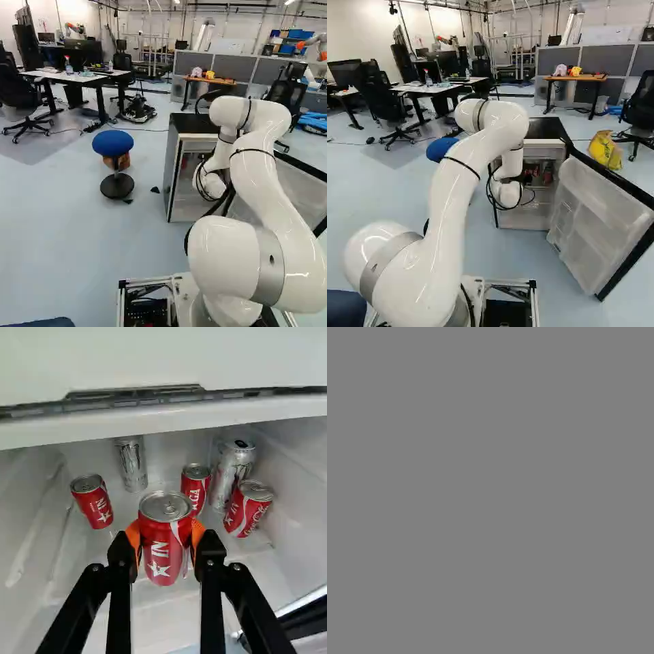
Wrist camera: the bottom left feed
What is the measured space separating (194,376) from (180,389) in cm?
1.4

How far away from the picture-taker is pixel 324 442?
19.0cm

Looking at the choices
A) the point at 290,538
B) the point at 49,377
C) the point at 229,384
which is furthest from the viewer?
the point at 290,538

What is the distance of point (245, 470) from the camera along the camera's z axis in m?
0.282

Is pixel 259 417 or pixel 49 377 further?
pixel 259 417

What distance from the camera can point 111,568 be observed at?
123 mm

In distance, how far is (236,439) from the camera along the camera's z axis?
29.2 cm

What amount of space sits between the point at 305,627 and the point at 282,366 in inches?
14.78

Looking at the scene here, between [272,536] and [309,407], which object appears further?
[272,536]

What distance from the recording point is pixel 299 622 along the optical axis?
0.851ft

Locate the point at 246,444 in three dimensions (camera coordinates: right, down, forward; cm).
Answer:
(13.8, -7.5, 27.4)

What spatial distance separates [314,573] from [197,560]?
0.730 ft

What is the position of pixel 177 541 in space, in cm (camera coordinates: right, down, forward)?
(1.2, 4.3, 13.7)

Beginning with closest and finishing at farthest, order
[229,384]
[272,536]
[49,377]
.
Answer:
[49,377] < [229,384] < [272,536]

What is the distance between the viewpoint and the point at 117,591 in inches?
4.05

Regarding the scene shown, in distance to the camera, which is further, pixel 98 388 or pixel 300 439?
pixel 300 439

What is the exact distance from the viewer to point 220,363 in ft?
0.323

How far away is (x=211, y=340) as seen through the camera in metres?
0.090

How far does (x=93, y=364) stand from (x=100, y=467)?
35.2 cm

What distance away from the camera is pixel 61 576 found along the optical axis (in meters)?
0.273

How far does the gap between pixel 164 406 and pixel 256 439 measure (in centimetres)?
24.6

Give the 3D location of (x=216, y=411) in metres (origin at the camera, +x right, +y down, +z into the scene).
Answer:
(0.039, -0.058, 0.122)

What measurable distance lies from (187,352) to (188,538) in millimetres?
134
